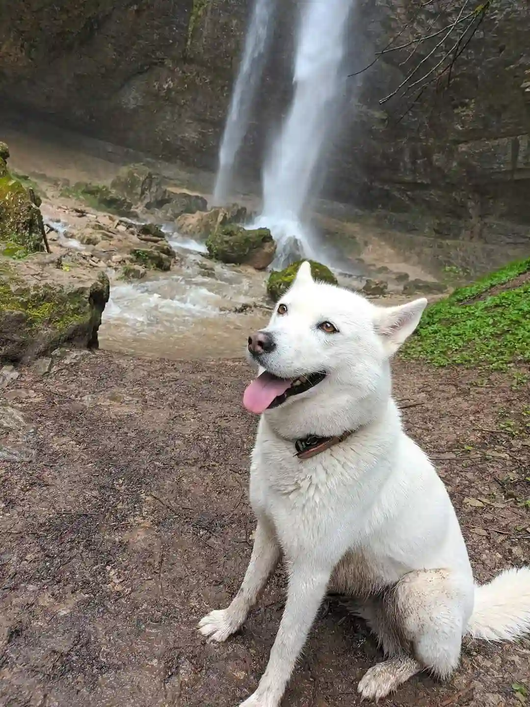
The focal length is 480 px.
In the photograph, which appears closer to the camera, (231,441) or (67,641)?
(67,641)

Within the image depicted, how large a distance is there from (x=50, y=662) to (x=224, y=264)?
43.3ft

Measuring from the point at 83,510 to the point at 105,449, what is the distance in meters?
0.77

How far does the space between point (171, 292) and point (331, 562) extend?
9817 mm

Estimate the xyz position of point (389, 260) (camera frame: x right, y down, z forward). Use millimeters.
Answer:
(5123, -3814, 19484)

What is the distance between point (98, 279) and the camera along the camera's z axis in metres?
6.07

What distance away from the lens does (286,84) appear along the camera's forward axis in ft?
71.3

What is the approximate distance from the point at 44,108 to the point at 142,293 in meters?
16.5

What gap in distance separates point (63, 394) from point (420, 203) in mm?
20003

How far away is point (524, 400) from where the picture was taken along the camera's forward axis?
4.91m

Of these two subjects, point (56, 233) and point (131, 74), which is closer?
point (56, 233)

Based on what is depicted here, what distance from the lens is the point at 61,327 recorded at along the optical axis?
5238 mm

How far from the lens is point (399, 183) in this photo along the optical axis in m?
21.2

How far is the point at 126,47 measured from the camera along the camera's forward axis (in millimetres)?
20719

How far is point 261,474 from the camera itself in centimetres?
209

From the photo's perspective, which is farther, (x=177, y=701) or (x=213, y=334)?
(x=213, y=334)

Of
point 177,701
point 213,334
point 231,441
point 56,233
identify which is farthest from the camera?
point 56,233

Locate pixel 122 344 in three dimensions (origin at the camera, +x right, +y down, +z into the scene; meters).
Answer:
(-2.33, -0.14, 7.78)

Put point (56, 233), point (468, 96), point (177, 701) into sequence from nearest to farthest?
1. point (177, 701)
2. point (56, 233)
3. point (468, 96)

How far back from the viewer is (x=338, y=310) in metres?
1.94

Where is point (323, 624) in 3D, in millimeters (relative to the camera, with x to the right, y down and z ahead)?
(306, 1417, 2482)

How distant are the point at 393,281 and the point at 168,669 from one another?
53.5ft

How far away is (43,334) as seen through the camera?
500 cm
